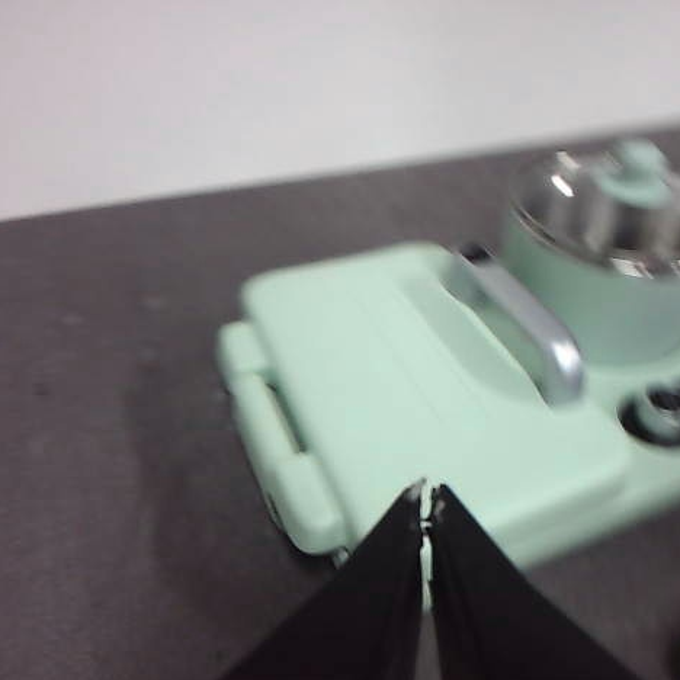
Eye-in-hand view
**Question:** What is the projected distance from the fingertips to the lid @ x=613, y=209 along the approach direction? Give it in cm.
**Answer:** 36.1 centimetres.

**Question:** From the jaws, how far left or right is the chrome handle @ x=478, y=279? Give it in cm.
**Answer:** Right by 3.3 centimetres.

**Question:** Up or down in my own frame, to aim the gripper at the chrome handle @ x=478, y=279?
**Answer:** Down.

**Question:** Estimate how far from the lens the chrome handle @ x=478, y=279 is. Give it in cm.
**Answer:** 42.8 centimetres.

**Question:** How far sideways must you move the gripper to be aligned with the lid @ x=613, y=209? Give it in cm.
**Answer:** Right by 13.0 centimetres.

